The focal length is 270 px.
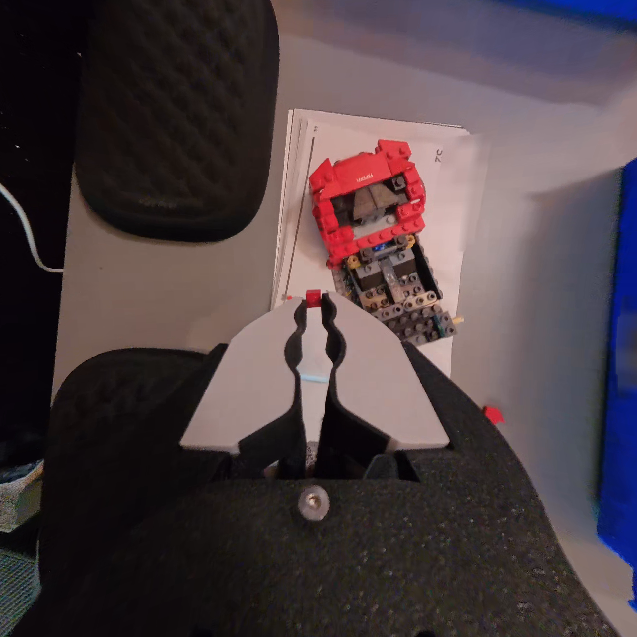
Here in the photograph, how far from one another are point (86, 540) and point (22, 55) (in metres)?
0.275

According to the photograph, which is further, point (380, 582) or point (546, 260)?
point (546, 260)

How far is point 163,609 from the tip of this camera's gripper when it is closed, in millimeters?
119

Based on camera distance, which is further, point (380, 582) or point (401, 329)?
point (401, 329)

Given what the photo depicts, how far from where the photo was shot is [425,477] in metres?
0.057

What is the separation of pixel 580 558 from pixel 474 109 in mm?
331

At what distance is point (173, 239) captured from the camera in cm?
18.6

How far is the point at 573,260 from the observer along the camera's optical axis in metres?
0.193

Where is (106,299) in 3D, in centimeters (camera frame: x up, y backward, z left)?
(1.3, -18.8, 14.9)

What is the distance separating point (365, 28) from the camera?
193mm

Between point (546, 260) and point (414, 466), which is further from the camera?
point (546, 260)

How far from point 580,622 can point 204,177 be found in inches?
8.72

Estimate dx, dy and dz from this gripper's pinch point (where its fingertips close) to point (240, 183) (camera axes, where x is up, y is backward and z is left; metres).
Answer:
(0.079, -0.033, 0.050)

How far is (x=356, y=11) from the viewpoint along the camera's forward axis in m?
0.193

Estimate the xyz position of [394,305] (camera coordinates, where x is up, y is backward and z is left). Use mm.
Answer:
(9, -177, -51)

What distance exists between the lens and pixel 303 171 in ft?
0.626

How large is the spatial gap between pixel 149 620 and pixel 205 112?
22.7 centimetres

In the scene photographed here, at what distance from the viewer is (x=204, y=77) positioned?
0.172 meters

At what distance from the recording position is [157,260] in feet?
0.621

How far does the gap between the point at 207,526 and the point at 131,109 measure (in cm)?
23.5

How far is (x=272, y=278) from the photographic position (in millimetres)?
190

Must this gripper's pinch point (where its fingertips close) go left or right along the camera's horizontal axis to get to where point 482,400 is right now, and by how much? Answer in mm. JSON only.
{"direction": "right", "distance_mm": 118}

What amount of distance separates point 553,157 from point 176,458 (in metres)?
0.284

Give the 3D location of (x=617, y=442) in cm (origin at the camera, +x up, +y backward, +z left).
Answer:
(-8.2, -17.6, -19.7)

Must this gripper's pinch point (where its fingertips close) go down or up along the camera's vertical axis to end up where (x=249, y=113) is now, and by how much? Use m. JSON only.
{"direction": "up", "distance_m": 0.125}
